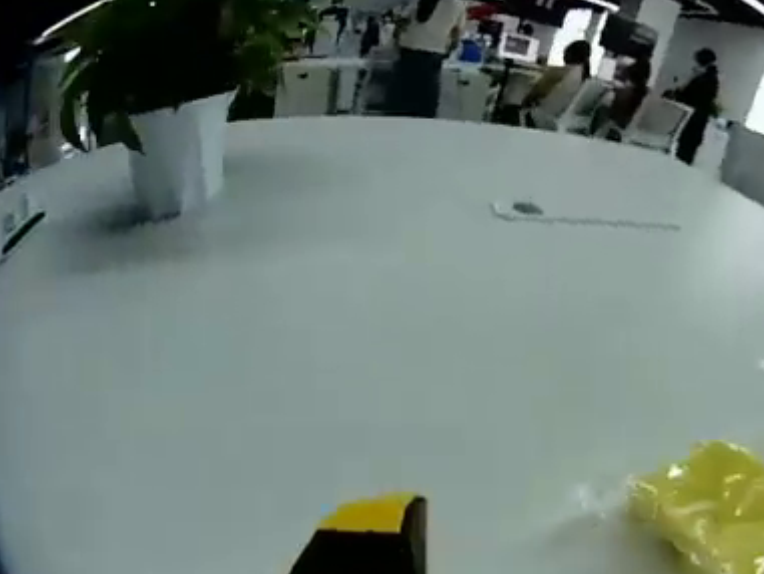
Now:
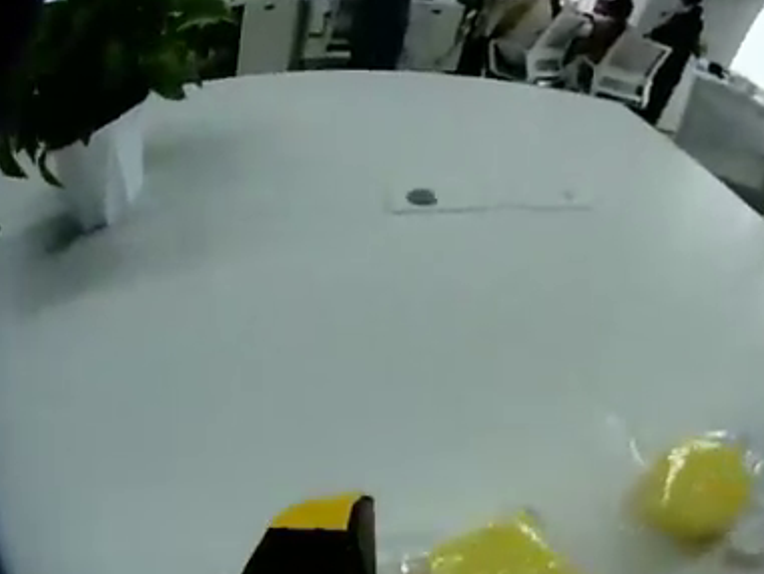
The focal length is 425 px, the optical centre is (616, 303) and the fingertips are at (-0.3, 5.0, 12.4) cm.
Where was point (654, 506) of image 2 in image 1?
out of view
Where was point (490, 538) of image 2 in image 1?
[708, 459]
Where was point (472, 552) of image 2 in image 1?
[693, 475]
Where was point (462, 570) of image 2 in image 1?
[685, 495]
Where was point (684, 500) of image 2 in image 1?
out of view
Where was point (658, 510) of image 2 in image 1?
out of view
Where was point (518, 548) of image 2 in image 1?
[740, 466]
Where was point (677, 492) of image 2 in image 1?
out of view
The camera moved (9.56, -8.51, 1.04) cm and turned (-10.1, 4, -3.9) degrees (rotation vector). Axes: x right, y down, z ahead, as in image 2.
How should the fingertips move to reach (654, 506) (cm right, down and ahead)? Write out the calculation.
Match in image 1: out of view, so can't triangulate
Depth ≈ 27.2 cm
Right of the camera ≈ 2.6 cm
Down from the camera ≈ 14.2 cm
Offset = (right, down, depth) - fingertips = (2.6, 14.2, 27.2) - (-0.3, 5.0, 12.4) = (2.9, 9.2, 14.8) cm
Between the fingers? no
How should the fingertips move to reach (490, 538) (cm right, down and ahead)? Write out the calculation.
Match in image 1: (708, 459)
Lens distortion: too large to triangulate
Depth ≈ 19.9 cm
Right of the camera ≈ -6.9 cm
Down from the camera ≈ 12.9 cm
Offset = (right, down, depth) - fingertips = (-6.9, 12.9, 19.9) - (-0.3, 5.0, 12.4) = (-6.6, 7.9, 7.5) cm
Between the fingers? no
